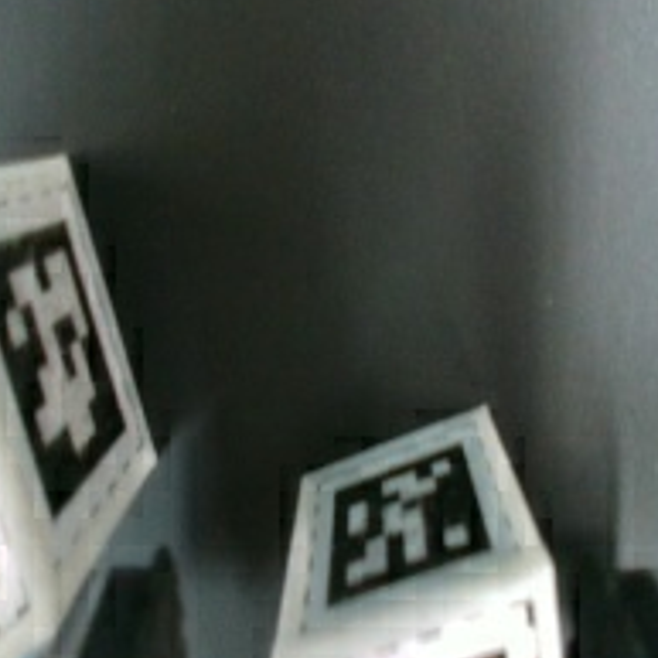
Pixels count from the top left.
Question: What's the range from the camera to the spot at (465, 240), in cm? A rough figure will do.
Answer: 8 centimeters

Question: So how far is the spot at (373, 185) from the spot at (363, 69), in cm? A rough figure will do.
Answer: 1 centimeter

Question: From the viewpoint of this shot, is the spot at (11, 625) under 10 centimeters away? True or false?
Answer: true

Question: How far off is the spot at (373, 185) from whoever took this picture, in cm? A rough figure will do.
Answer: 8 centimeters

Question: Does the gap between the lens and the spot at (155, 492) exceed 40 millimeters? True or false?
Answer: true

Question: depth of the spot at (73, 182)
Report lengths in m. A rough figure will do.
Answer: 0.08 meters

